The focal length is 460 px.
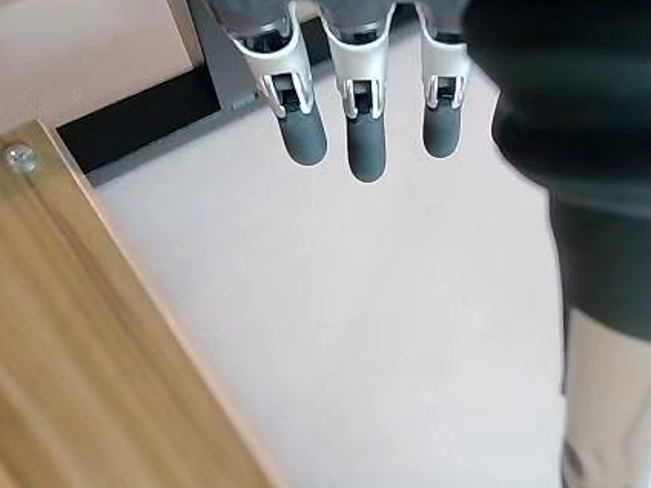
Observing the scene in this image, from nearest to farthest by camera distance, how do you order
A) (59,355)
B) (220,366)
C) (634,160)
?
(634,160)
(59,355)
(220,366)

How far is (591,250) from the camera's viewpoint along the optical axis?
0.185 ft

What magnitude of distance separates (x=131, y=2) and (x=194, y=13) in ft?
0.22

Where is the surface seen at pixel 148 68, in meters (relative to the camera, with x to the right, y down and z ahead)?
(-0.067, -0.068, 0.189)

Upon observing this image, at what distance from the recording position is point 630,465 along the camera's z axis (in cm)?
6.5

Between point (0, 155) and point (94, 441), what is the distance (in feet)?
0.30

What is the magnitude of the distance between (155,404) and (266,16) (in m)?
0.13

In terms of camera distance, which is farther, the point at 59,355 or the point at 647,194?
the point at 59,355

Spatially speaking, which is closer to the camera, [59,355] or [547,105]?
[547,105]

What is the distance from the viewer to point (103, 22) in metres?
0.19

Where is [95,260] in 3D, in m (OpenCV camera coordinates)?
(-0.072, 0.005, 0.158)

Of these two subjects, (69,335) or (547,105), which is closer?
(547,105)

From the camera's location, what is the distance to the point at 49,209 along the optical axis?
0.514 ft

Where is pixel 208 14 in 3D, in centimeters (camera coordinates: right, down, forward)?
(-3.3, -6.6, 14.0)

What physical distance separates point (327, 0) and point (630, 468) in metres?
0.09

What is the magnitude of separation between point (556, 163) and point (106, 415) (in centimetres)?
15.2

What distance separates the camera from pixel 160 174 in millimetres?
206

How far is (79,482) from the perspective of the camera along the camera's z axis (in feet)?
0.49

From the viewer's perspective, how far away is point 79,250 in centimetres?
15.7

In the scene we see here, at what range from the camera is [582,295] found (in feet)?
0.19

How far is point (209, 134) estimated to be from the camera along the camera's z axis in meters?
0.21

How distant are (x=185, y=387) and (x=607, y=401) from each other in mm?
132

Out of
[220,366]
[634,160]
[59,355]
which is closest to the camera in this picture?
[634,160]
